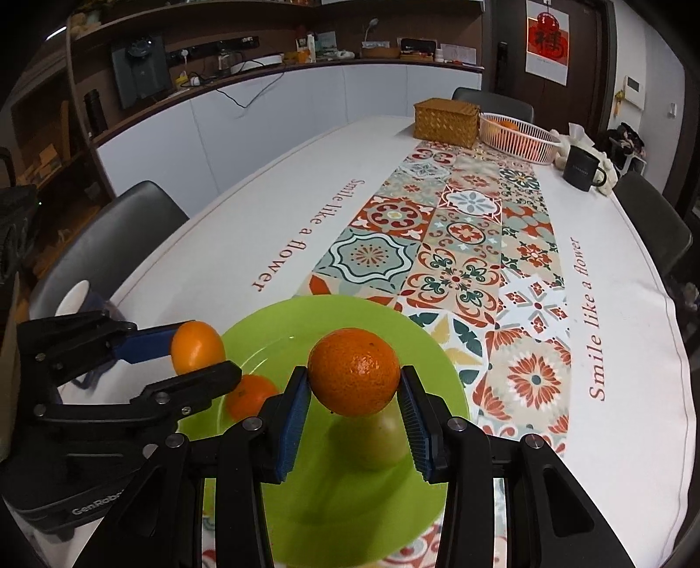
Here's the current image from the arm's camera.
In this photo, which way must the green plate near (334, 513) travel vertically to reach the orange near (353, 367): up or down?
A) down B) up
B) up
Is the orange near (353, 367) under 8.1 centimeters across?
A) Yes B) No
A) Yes
